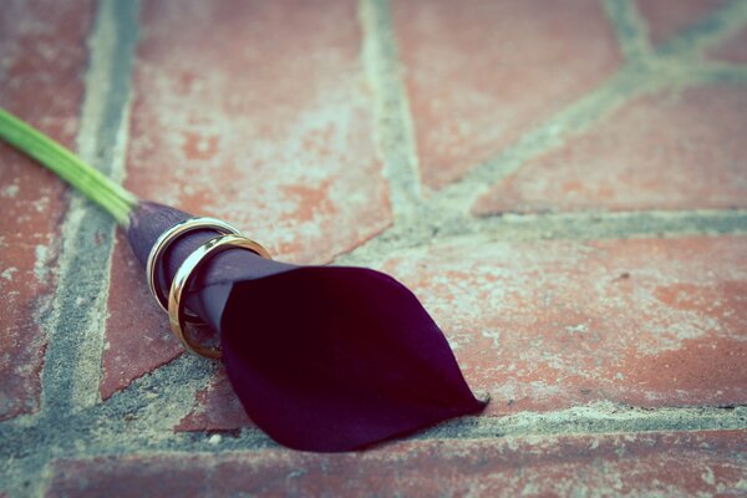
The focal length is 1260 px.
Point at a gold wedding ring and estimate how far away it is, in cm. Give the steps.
Position in the image: (187, 280)
Edges: (177, 336), (227, 234)
Apparent size = sqrt((227 - 177)^2 + (336 - 234)^2) = 114 px
Actual size: about 1.9 cm
Distance = focal length * actual size / apparent size = 1260 * 1.9 / 114 = 21.0 cm
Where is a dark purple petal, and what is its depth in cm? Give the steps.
Position in the image: (318, 345)
Edges: (128, 233), (472, 412)
Apparent size = sqrt((472 - 128)^2 + (412 - 233)^2) = 388 px
Actual size: about 6.6 cm
Distance = focal length * actual size / apparent size = 1260 * 6.6 / 388 = 21.4 cm
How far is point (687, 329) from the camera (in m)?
0.238
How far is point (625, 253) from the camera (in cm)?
25.5
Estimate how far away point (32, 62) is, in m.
0.296
